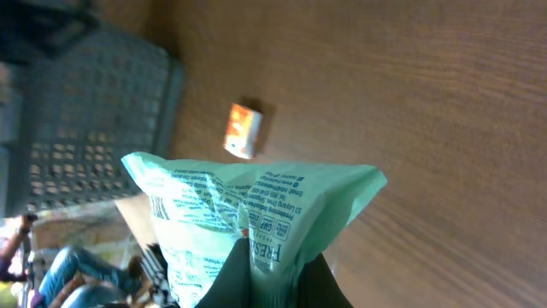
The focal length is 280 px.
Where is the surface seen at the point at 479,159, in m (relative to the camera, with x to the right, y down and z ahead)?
(0.187, 0.006, 0.246)

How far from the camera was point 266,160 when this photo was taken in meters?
0.43

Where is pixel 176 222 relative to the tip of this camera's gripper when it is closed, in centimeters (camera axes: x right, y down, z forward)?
(-3.9, -0.6, 2.1)

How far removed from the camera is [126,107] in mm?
553

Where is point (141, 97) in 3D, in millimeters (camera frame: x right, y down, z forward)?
(-266, -113, 568)

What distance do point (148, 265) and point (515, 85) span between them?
2.350ft

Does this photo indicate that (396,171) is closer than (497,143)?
No

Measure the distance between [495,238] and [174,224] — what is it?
0.26 metres

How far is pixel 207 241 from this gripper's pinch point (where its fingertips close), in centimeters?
2.9

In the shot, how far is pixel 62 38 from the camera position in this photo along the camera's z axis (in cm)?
43.8

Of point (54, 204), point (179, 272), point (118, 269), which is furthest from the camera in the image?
point (118, 269)

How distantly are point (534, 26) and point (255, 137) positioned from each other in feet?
1.09

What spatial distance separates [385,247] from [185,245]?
24.9cm

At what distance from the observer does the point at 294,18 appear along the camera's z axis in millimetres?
409

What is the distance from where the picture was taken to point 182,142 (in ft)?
2.00

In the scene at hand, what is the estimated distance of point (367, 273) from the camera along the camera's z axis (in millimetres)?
309

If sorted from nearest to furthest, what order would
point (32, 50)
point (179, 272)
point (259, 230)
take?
point (259, 230), point (179, 272), point (32, 50)

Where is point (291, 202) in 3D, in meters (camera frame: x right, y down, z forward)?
(0.006, 0.014, 0.077)

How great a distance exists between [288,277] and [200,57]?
58.5 centimetres

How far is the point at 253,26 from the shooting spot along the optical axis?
1.545 ft

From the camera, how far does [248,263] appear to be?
0.232 ft

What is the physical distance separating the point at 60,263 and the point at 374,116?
6.757 feet

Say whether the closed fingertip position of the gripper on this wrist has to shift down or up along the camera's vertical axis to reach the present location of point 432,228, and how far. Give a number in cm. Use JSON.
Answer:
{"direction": "down", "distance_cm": 3.8}

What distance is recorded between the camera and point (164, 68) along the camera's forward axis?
0.58 metres

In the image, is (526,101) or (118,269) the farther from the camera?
(118,269)

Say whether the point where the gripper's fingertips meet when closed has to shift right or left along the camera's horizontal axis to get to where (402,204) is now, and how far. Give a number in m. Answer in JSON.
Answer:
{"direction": "right", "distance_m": 0.137}

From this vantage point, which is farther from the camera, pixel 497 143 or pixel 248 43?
pixel 248 43
